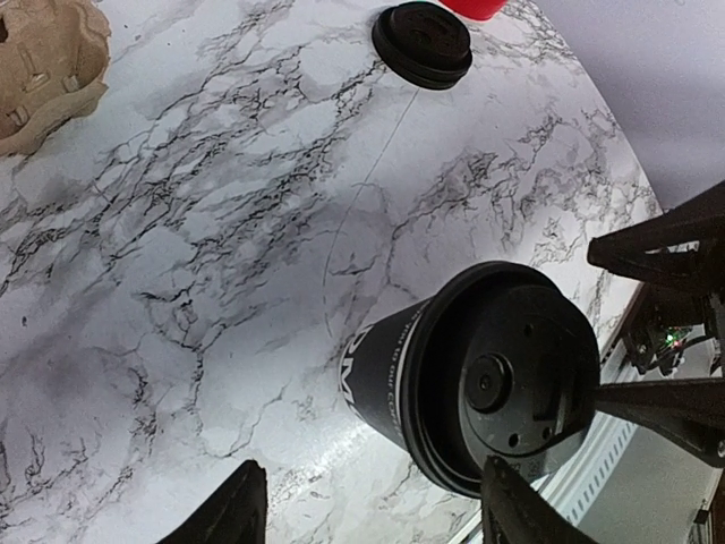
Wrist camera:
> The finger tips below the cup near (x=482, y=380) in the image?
Yes.
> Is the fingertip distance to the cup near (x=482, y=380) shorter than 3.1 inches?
Yes.
